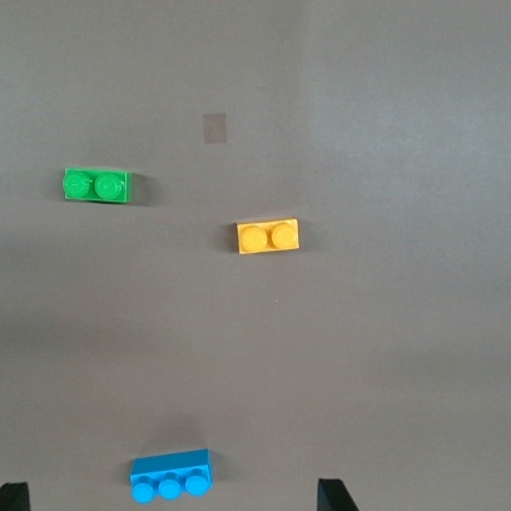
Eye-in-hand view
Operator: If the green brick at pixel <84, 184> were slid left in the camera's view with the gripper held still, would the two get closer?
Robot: No.
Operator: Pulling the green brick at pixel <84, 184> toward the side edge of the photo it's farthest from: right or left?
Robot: Right.
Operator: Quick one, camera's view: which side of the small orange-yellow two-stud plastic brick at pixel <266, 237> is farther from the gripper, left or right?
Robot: Right.
